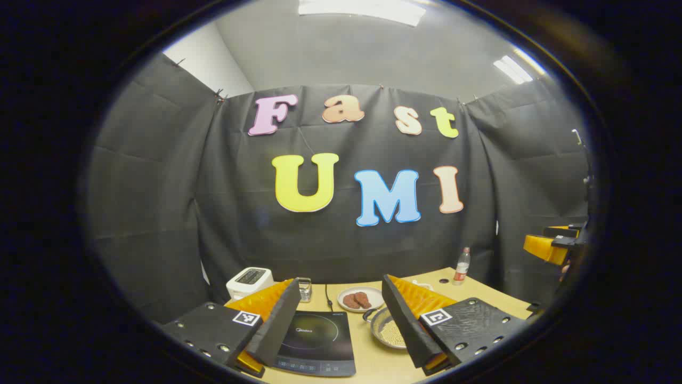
1. Need depth of the surface at column 365, row 200 from the camera. [mm] Digits only.
886
2. Which one is more in the foreground, the surface at column 399, row 174 or the surface at column 398, row 289?
surface at column 398, row 289
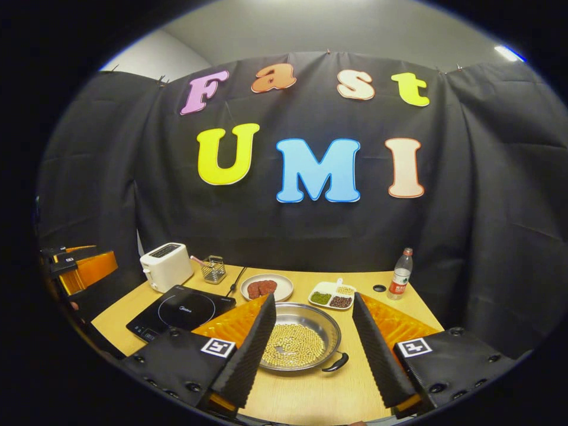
3. Need depth of the white toaster at column 166, row 266 from the camera. [mm] Digits only.
614
4. Which one is more in the foreground, the steel pot at column 299, row 343 or the bottle at column 401, row 274?
steel pot
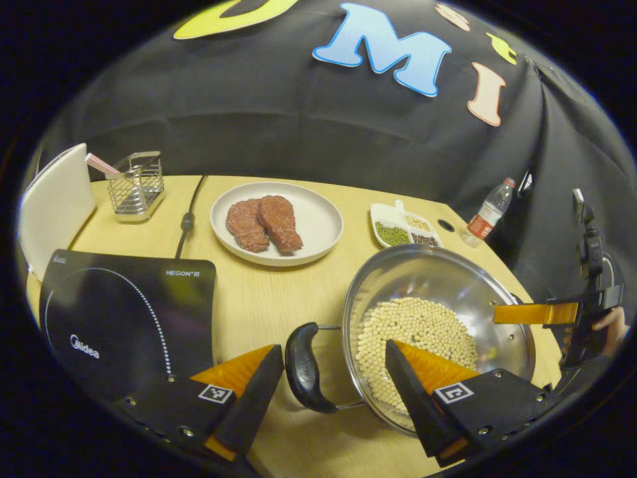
5. Need depth of the surface at column 292, row 193 from the camera. [mm] Digits only.
405
6. Which one is more in the foreground, the steel pot at column 440, row 279 or the white plate at column 321, row 230?
steel pot
